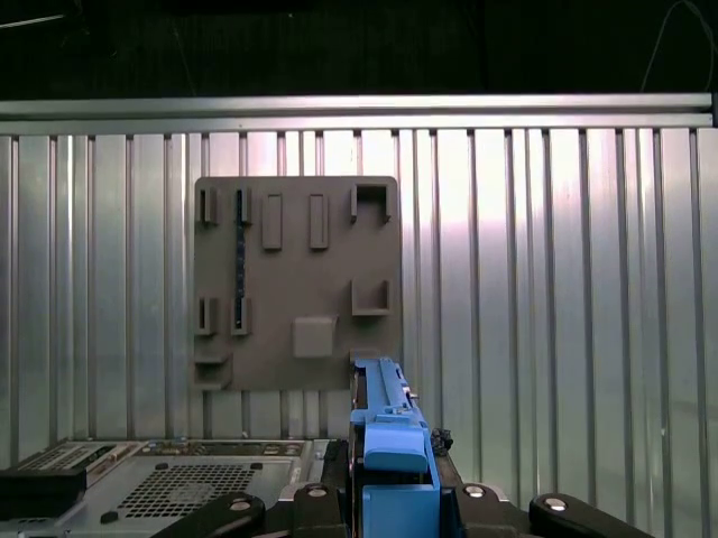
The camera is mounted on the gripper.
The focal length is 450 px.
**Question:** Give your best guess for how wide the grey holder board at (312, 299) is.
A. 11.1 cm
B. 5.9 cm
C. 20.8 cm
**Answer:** C

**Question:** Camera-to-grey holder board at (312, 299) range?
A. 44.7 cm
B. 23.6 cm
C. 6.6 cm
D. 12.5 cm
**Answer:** A

